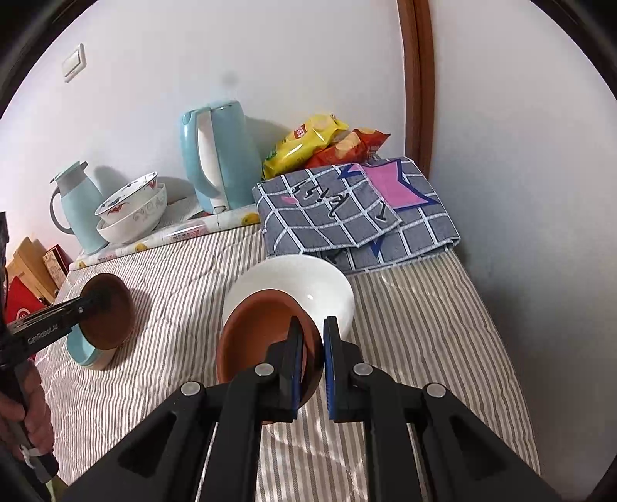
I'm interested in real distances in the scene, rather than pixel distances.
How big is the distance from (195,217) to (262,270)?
0.296 metres

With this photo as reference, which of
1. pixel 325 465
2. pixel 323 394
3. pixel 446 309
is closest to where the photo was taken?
pixel 325 465

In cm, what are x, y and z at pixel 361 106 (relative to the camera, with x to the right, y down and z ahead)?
(10.9, -35.4, 44.6)

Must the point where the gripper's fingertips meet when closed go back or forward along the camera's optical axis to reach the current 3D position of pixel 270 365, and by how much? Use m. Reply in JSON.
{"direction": "back", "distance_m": 0.048}

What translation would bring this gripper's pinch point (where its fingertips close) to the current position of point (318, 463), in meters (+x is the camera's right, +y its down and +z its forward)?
(0.003, 0.141, 0.025)

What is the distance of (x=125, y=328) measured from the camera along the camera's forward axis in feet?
0.518

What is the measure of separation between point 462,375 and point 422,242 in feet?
0.573

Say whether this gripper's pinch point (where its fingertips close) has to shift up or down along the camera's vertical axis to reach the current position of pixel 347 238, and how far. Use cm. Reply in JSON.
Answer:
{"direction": "up", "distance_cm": 6.7}

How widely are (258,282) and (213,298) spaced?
3.85 inches

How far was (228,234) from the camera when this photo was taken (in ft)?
1.277

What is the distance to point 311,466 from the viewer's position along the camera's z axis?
0.501 ft

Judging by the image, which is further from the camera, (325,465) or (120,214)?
(120,214)

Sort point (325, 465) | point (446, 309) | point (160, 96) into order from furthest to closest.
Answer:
1. point (160, 96)
2. point (446, 309)
3. point (325, 465)

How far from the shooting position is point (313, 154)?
1.329 feet

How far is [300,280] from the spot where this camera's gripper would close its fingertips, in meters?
0.125

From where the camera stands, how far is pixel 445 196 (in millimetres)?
471

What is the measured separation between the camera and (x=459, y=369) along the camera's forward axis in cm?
19.5

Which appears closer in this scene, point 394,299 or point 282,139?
point 394,299

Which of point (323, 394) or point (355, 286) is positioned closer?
point (323, 394)

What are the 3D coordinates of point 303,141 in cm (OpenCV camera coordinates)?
(-1.8, -22.3, 39.8)

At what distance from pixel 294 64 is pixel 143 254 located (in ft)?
1.633

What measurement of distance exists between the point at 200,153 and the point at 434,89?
1.612 feet

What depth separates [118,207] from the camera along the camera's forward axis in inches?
13.39

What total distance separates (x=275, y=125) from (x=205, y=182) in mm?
240

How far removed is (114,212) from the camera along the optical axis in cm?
34.1

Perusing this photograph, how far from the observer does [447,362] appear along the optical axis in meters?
0.204

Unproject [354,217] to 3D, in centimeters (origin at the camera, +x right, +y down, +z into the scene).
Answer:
(5.7, -6.2, 32.1)
